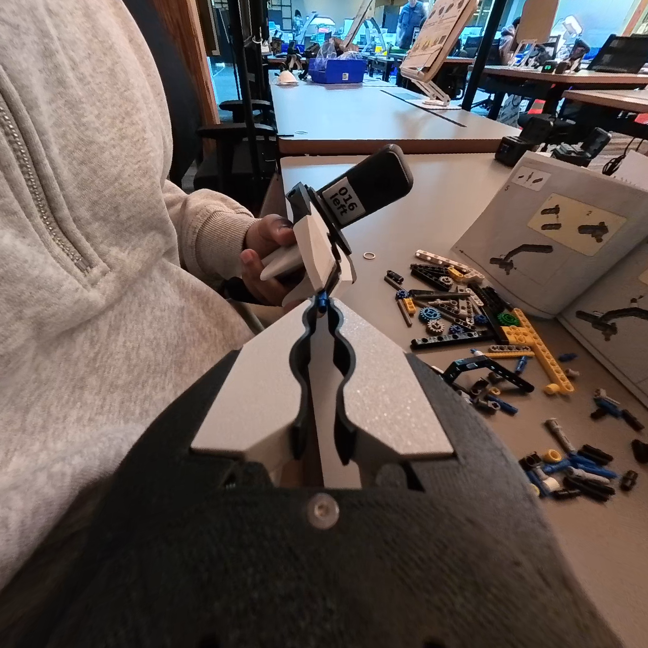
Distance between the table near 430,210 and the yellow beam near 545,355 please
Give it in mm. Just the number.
330
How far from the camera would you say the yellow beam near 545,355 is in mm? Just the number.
257
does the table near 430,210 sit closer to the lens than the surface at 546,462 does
No
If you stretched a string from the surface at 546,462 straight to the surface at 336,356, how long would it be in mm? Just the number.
197
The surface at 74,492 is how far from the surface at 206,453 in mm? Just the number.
77
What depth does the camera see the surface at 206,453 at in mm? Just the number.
64
